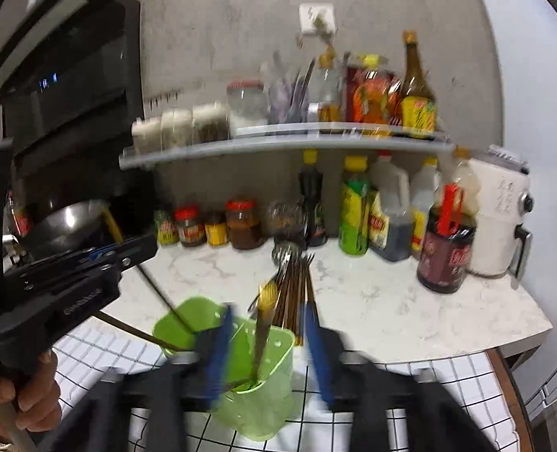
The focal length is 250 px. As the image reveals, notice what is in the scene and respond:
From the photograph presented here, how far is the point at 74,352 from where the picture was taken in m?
0.31

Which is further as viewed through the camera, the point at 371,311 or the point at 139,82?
the point at 139,82

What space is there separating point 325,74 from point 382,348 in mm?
557

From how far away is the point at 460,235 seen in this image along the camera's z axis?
387 millimetres

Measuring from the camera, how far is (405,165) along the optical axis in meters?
0.55

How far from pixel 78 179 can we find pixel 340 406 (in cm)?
101.8

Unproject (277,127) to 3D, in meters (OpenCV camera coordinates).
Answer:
(-0.001, -0.210, 0.501)

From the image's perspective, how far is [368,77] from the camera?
448mm

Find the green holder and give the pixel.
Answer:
(251, 380)

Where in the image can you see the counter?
(405, 296)

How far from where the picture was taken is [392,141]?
46.2 centimetres

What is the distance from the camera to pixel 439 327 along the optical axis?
358mm

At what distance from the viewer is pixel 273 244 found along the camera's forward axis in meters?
0.69

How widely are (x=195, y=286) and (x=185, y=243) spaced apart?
0.20m

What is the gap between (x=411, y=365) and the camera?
0.972ft

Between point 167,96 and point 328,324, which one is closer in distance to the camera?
point 328,324

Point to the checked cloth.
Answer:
[445, 380]

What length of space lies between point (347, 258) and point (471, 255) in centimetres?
32.4

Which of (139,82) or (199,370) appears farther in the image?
(139,82)

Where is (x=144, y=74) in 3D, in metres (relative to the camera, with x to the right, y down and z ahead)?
(-0.391, -0.468, 0.569)
